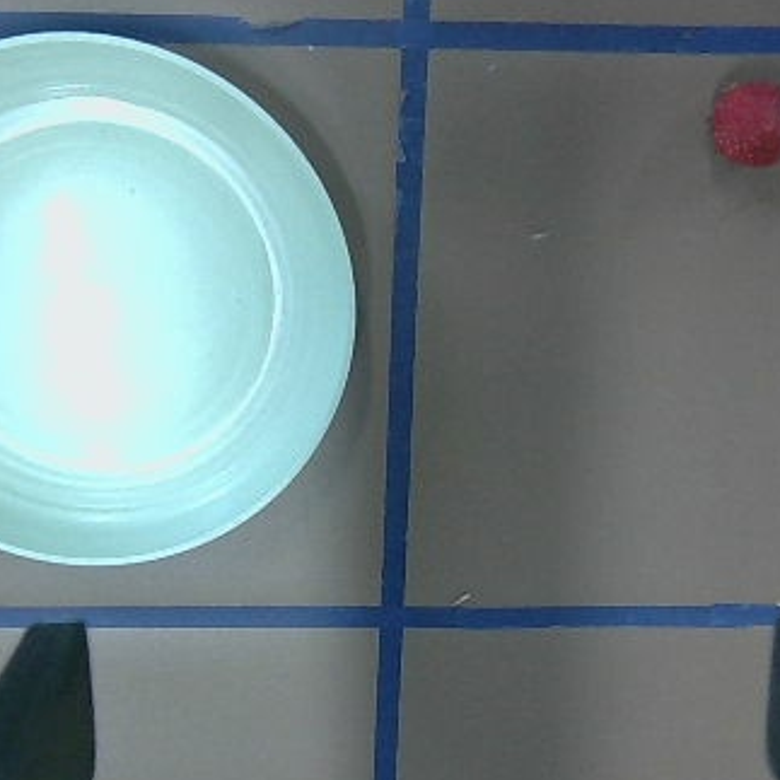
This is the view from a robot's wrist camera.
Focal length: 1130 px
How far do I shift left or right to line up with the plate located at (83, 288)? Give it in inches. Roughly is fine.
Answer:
left: 5
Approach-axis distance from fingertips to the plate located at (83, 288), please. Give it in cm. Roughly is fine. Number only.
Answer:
27
